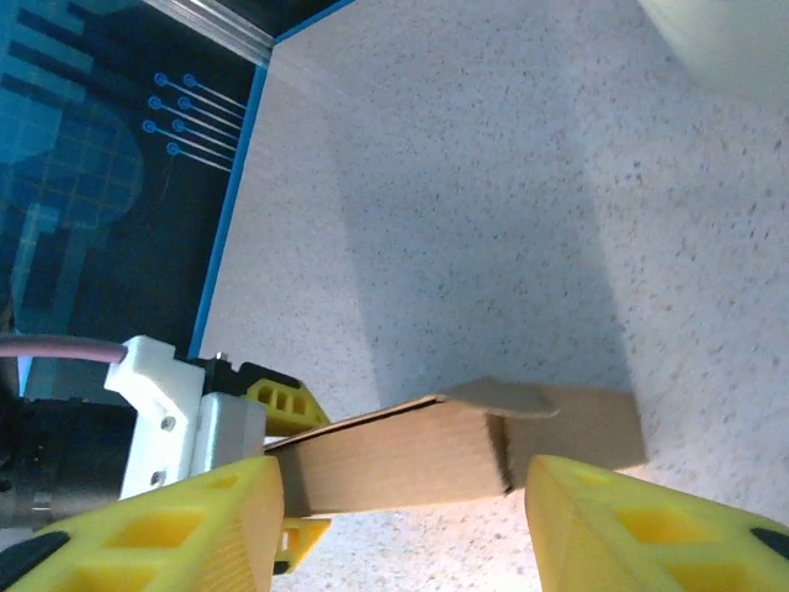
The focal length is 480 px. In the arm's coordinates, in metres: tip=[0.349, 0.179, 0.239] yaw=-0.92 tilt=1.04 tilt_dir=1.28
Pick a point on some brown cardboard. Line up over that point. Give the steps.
Brown cardboard: at (456, 444)
Where the gripper would land: (714, 462)
Error right in the picture ≈ -0.054 m
Error up in the picture ≈ 0.008 m
Picture right, in the arm's axes = (cos(yaw), sin(yaw)) = (cos(-0.92), sin(-0.92)) = (0.606, -0.796)
Picture up, in the arm's axes = (-sin(yaw), cos(yaw)) = (0.796, 0.606)
Move = error right · picture right + error up · picture up = -0.054 · (0.606, -0.796) + 0.008 · (0.796, 0.606) = (-0.026, 0.048) m
New position = tip + move = (0.349, 0.179) + (-0.026, 0.048) = (0.323, 0.227) m
Length of the move = √((-0.026)² + 0.048²) = 0.055 m
Lined up already (within 0.02 m)? 0.055 ≥ 0.02, so no
